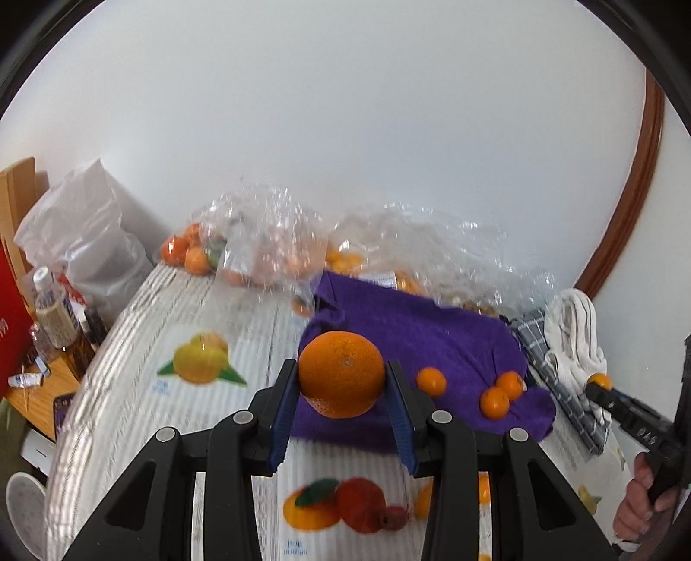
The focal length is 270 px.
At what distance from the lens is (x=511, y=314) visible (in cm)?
47.6

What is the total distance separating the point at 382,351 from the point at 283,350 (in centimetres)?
11.5

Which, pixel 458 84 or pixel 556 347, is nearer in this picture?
pixel 458 84

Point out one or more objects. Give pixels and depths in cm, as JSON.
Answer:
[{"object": "purple towel", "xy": [415, 328], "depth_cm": 36.7}]

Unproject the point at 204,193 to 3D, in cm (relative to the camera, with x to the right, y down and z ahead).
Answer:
(-22.8, -17.5, 37.5)

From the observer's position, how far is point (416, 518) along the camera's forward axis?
16.3 centimetres

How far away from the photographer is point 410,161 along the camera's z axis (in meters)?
0.368

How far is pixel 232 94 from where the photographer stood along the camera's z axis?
284 mm

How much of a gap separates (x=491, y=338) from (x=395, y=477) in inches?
11.28

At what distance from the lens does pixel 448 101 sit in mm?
306

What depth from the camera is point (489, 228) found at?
0.376 meters

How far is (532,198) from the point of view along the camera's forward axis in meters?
0.404

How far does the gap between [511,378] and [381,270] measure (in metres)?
0.241

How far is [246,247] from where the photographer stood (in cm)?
30.6

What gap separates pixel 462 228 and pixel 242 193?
1.091 feet

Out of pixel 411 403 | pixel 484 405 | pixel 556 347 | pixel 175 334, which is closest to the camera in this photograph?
pixel 411 403

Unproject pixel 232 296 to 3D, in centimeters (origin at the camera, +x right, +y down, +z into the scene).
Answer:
(-13.4, -0.4, 30.6)

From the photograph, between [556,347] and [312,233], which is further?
[556,347]
